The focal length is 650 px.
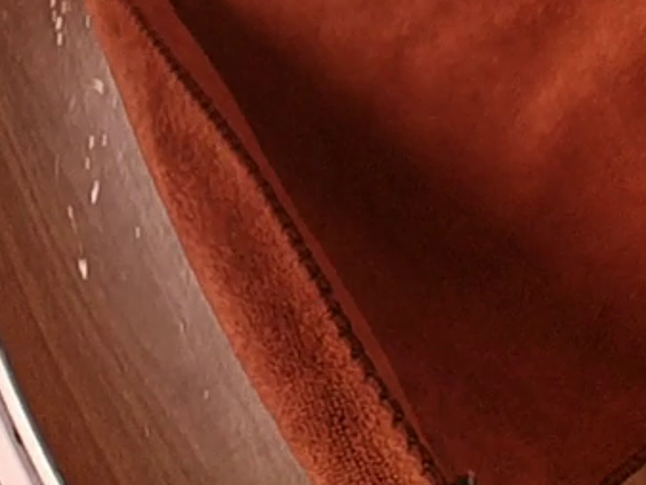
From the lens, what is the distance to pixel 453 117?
217mm

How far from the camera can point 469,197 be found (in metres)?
0.21

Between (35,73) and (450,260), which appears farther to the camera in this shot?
(35,73)

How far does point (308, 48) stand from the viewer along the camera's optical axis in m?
0.24

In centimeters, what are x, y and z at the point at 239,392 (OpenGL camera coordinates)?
(-3.2, -5.7, -24.2)

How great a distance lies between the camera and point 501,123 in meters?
0.21

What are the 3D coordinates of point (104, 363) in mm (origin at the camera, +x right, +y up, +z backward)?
(-94, -52, -264)

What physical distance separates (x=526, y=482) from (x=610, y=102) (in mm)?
129

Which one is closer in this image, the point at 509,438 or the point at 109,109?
the point at 509,438

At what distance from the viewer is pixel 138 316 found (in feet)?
0.85

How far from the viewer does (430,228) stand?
0.22 metres

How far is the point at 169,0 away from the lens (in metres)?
0.26

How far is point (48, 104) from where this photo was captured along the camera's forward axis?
285 mm

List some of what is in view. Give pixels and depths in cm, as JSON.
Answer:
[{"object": "towel", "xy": [467, 81], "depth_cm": 21.6}]

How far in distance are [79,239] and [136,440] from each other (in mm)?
88

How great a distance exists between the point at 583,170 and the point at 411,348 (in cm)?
8.2

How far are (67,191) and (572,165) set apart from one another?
0.21 meters

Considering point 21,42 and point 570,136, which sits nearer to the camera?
point 570,136
